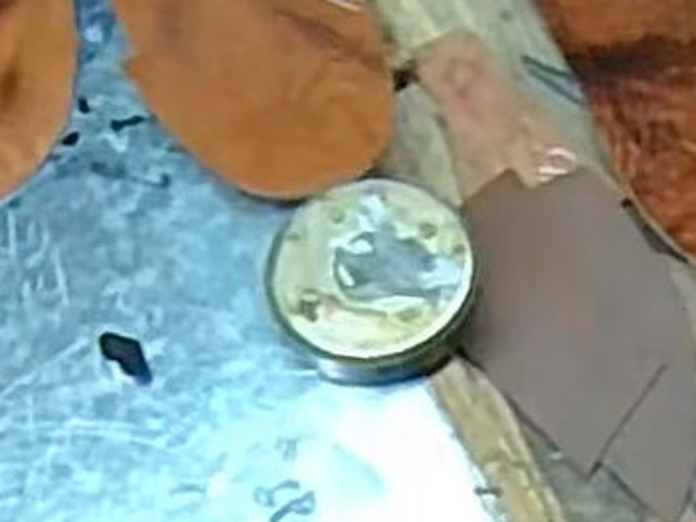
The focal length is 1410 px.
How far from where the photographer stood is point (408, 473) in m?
0.50

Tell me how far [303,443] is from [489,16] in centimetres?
23.2

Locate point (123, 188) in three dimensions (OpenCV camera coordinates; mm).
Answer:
(-93, -30, 581)

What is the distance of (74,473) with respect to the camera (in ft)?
1.70

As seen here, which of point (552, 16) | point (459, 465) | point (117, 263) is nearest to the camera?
point (459, 465)

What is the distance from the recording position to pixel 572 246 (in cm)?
57.0

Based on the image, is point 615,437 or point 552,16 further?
point 552,16

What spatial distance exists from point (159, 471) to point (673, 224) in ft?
0.72

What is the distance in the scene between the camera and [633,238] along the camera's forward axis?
563 mm

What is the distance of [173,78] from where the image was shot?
597mm

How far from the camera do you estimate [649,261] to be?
1.835ft

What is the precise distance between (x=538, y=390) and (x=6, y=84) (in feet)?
0.84

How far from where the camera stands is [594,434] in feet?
1.75

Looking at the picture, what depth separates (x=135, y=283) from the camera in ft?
1.83

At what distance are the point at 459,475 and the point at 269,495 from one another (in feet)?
0.22

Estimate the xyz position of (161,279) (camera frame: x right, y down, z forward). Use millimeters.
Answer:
(-74, 7, 558)

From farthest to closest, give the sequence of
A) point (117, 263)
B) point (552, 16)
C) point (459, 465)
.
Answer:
point (552, 16) > point (117, 263) > point (459, 465)

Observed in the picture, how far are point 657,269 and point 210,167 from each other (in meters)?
0.18

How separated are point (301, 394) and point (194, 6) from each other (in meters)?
0.19

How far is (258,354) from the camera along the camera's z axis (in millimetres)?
538

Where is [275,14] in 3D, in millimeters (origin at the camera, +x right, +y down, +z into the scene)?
(-31, -107, 610)

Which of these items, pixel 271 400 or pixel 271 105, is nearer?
pixel 271 400

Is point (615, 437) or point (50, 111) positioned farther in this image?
point (50, 111)
